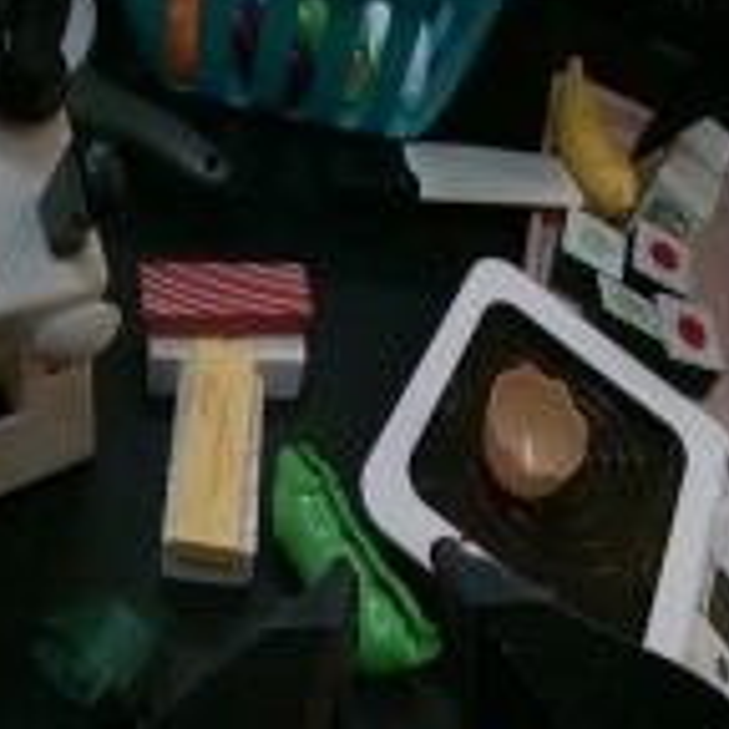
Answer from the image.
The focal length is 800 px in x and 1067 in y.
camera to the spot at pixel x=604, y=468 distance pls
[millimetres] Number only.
360
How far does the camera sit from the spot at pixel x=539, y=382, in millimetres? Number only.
337
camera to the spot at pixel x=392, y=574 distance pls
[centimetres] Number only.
31.5
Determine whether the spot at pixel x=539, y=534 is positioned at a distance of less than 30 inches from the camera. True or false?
true
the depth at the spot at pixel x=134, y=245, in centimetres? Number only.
39.6
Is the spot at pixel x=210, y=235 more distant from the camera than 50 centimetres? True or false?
false
